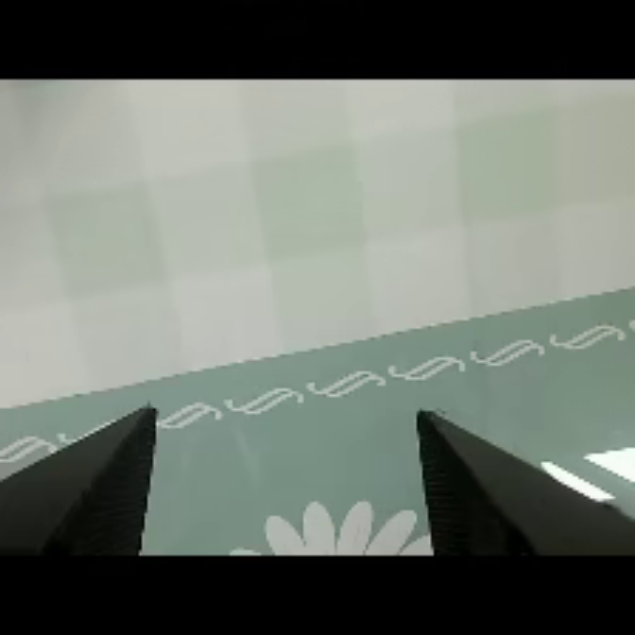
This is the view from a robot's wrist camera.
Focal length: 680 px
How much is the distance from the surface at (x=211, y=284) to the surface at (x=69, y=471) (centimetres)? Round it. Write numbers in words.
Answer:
eighteen centimetres
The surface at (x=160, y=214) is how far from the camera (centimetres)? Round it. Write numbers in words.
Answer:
twenty-six centimetres
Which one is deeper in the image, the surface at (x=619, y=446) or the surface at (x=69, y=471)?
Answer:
the surface at (x=619, y=446)
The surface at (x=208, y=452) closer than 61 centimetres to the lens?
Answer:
yes
